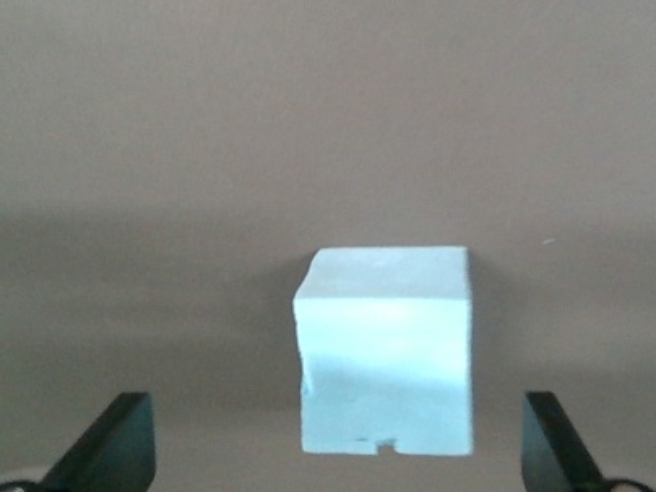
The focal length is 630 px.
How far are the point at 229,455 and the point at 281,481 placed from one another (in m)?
0.028

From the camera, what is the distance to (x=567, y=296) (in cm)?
26.6

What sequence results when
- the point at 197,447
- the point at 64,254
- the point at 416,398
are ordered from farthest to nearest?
the point at 197,447 > the point at 64,254 > the point at 416,398

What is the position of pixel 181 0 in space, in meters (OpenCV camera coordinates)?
(-0.059, -0.100, 0.251)

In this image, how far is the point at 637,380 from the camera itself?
27.3 cm

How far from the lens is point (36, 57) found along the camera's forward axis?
0.265 m

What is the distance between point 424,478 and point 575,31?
0.685 feet

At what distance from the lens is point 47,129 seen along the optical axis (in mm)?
273

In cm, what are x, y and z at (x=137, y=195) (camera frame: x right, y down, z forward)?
(-8.2, -2.2, 27.7)

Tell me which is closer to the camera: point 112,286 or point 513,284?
point 513,284

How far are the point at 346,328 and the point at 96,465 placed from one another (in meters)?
0.109

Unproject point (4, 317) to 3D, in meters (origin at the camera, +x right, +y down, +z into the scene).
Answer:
(-0.149, 0.032, 0.302)

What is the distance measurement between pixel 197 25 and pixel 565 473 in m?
0.213

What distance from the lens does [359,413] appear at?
23.0cm

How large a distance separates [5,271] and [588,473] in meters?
0.266

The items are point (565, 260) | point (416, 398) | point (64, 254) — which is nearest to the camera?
point (416, 398)

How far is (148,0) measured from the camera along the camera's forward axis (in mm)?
252

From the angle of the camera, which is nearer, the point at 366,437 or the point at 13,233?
the point at 366,437

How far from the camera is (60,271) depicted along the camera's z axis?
29.2cm

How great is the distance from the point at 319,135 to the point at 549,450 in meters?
0.166

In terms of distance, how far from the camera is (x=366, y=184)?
0.263 m

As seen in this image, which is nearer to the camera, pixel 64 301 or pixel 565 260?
pixel 565 260

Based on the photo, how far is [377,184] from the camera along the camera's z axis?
262mm
